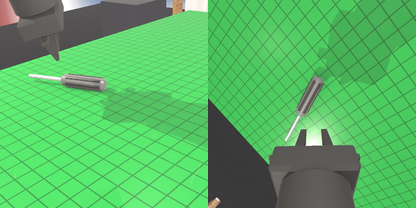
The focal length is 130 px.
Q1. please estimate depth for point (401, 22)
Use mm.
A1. 177 millimeters

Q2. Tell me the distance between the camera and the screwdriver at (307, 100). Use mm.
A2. 221 millimeters

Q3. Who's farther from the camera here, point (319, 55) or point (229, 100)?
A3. point (229, 100)

